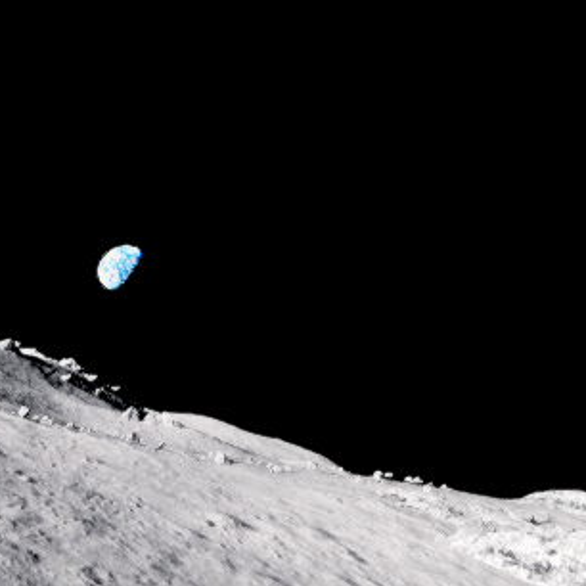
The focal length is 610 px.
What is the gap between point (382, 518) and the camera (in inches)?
961

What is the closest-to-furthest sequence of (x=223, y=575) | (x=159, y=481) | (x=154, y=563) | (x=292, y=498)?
1. (x=154, y=563)
2. (x=223, y=575)
3. (x=159, y=481)
4. (x=292, y=498)

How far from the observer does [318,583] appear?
1513cm

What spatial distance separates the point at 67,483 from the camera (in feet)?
58.3

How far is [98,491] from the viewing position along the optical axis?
59.1ft

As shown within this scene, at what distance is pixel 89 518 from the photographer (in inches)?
574

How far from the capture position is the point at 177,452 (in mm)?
32188

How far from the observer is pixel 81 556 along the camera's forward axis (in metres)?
11.4

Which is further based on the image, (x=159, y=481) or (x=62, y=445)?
(x=62, y=445)

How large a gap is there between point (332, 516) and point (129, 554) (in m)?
12.1

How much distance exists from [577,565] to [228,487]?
12044 mm

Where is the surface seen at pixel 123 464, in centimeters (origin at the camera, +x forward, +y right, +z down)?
(2406, -696, 698)

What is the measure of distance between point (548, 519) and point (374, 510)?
28.2 feet

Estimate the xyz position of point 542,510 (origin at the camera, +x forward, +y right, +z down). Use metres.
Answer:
(31.68, 11.82, 10.66)

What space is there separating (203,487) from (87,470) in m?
4.64

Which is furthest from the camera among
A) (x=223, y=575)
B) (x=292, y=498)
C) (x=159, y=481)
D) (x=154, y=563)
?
(x=292, y=498)

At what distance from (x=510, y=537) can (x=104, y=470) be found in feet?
46.3

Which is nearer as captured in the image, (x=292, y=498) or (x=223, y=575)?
(x=223, y=575)

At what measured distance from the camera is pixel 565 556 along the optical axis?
19.9 meters

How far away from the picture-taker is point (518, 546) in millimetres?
20918

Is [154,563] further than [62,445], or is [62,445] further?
[62,445]

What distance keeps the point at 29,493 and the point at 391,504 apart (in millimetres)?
16425

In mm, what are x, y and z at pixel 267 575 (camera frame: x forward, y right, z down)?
(14475, -718, 6668)
